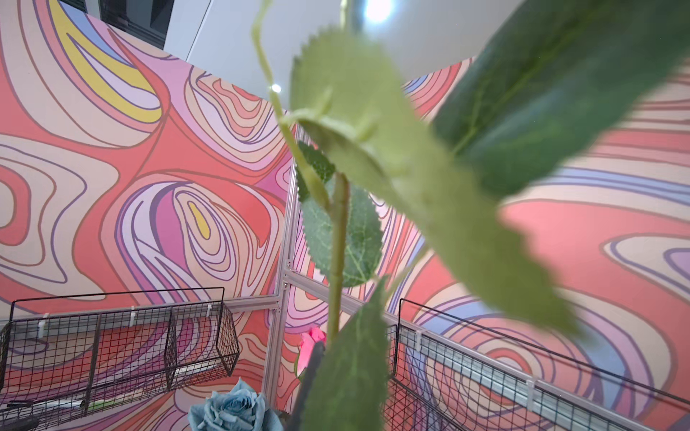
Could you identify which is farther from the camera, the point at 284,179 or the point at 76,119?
the point at 284,179

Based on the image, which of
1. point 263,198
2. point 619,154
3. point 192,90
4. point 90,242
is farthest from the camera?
point 263,198

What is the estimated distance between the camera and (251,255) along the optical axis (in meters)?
0.72

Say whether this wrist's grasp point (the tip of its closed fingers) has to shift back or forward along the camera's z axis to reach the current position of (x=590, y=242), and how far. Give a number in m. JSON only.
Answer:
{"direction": "forward", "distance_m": 0.222}

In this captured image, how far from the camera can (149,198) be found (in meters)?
0.56

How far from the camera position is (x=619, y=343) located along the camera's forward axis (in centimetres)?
28.6

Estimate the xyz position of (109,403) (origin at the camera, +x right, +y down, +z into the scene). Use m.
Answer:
(-0.402, 0.317, 0.433)

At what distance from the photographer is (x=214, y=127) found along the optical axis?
63.5 centimetres

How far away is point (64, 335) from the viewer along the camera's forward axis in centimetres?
46.4

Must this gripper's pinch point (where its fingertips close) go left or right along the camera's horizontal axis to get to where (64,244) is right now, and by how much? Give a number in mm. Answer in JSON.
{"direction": "left", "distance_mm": 527}

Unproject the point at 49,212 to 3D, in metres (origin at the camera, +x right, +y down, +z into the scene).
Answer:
(-0.538, -0.005, 0.457)

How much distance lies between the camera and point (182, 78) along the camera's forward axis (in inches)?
22.94

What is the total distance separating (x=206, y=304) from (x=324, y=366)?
25.84 inches

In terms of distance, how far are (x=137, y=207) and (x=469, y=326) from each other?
0.71 m

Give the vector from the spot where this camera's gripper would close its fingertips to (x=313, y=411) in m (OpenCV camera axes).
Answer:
(-0.006, -0.004, -0.033)

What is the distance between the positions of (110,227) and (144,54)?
14.25 inches

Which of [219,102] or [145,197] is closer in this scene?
[145,197]

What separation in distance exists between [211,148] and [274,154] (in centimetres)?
17.9

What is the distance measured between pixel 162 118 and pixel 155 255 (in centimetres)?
30.0

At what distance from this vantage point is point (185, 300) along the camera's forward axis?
1.994 feet

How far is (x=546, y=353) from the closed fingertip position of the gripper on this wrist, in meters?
0.40

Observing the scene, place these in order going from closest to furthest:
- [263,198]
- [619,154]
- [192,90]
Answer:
[619,154], [192,90], [263,198]

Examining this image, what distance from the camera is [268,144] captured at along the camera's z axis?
2.411 ft

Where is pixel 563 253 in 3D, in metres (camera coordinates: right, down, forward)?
(0.321, 0.050, 0.335)

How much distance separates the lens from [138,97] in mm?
533

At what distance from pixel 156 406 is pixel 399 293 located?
0.64 m

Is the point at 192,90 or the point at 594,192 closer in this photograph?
the point at 594,192
